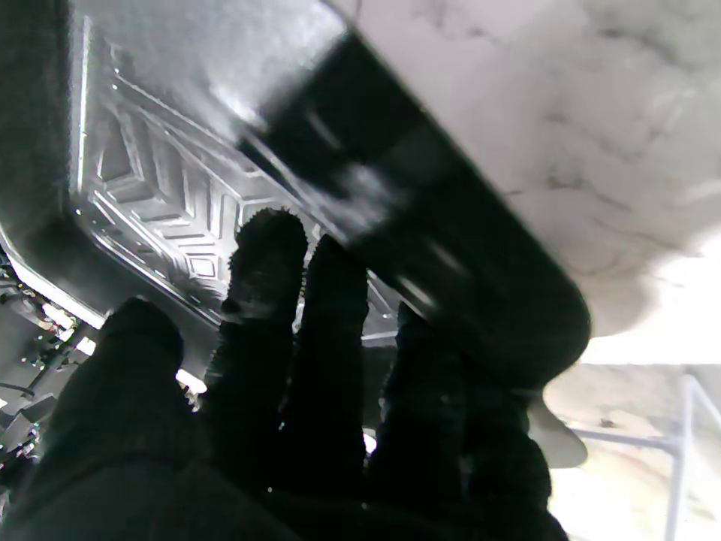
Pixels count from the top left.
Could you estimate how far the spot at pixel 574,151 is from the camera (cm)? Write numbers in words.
Twelve centimetres
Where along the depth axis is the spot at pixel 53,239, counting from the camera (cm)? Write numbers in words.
Twenty-eight centimetres
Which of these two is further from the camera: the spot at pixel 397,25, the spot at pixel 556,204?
The spot at pixel 556,204
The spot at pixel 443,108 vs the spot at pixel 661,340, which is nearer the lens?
The spot at pixel 443,108
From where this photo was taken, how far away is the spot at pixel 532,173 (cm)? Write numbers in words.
Thirteen centimetres
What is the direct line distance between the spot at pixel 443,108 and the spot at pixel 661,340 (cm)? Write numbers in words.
Twelve centimetres
